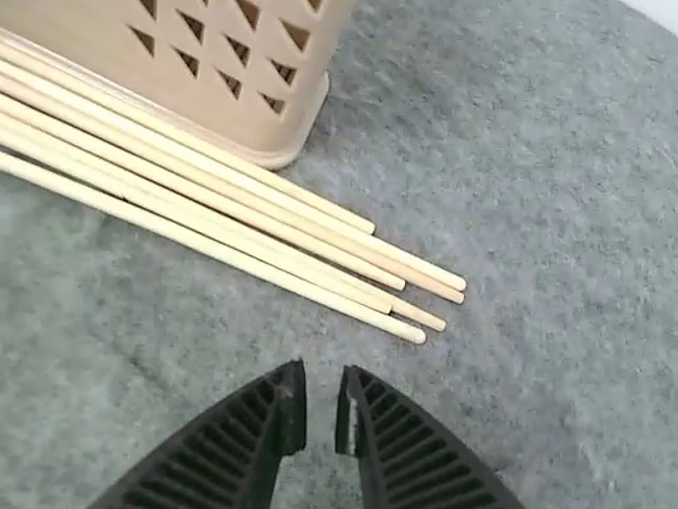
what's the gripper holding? nothing, it's empty
Can you estimate how far the point at (447, 214) is from the basket seen at (173, 25) (millimetres)? Format: JSON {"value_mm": 127}
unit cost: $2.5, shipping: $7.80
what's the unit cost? $2.5
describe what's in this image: Several thin pale wooden sticks lie side by side on a grey surface next to a beige plastic container with triangular holes, with black gripper fingers at the bottom.
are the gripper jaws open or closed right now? The jaws are slightly open, with a small gap between the tips.
